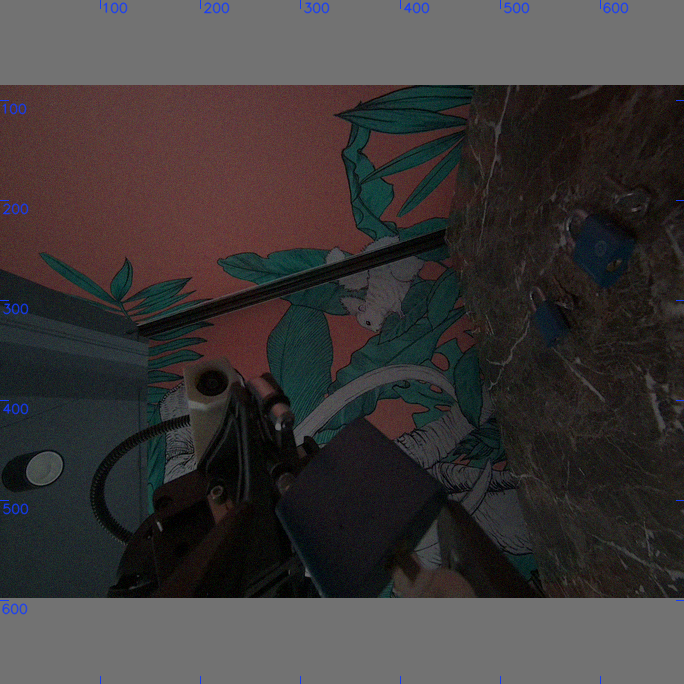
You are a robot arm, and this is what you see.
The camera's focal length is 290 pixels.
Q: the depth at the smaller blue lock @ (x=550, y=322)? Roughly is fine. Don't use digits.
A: two hundred ninety-one millimetres
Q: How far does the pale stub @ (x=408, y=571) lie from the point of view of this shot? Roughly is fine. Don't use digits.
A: seventy-six millimetres
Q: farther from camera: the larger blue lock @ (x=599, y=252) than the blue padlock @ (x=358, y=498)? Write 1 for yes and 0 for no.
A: 1
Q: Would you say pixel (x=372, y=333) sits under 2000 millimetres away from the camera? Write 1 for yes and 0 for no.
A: 1
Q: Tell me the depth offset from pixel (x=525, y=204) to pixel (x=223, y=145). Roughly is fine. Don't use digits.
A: one hundred twenty-six millimetres
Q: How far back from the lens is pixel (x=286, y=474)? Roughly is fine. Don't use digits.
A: one hundred seventeen millimetres
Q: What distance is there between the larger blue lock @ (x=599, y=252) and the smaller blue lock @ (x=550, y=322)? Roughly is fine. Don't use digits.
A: one hundred millimetres
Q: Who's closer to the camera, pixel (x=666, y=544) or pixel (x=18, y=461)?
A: pixel (x=666, y=544)
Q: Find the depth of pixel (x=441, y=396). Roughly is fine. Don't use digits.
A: six hundred eighty millimetres
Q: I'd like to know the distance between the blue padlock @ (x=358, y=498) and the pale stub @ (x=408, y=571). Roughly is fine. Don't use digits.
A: twenty-one millimetres
